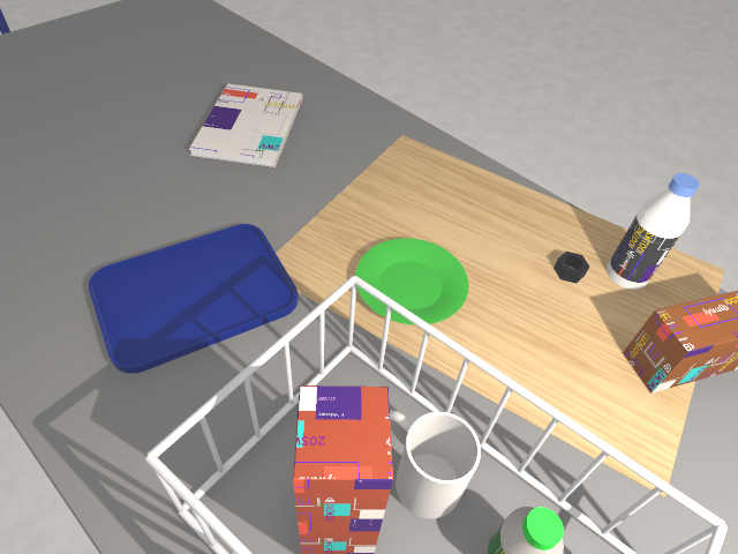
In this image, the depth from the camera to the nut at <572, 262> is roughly seventy-eight centimetres.
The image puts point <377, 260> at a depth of seventy-five centimetres.
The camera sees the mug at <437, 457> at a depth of fifty-eight centimetres.
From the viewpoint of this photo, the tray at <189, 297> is seventy centimetres away.
